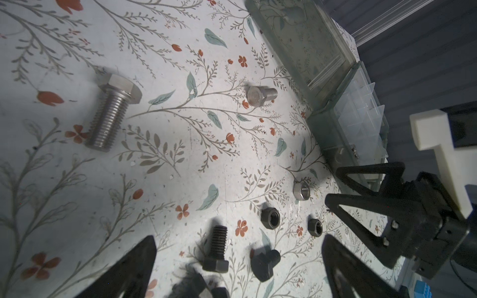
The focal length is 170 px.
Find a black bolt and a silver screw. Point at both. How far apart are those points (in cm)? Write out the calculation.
Black bolt: pixel (216, 264), depth ≈ 13.5 cm
Silver screw: pixel (123, 92), depth ≈ 11.8 cm
Difference in the image plane ≈ 14.0 cm
Depth difference = 13.5 − 11.8 = 1.7 cm
Distance = √(difference in the image plane² + depth difference²) = √(14.0² + 1.7²) = 14.1 cm
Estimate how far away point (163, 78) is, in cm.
16.1
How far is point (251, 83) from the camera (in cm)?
23.5
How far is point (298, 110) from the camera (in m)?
0.296
